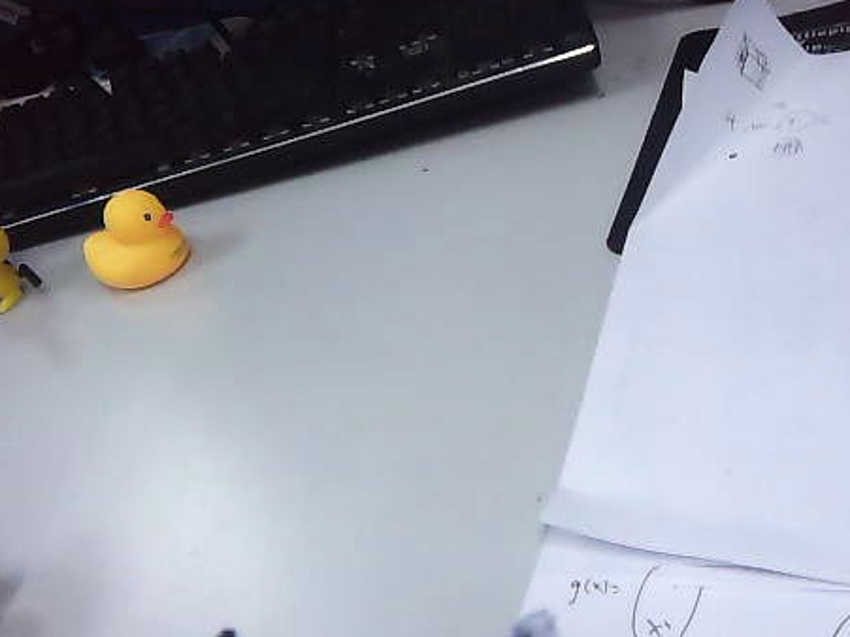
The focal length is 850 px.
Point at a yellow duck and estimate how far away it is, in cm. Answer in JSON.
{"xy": [140, 249], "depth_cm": 42.5}
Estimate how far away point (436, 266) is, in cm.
38.1
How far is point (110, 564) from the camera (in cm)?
29.4
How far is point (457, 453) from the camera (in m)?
0.290
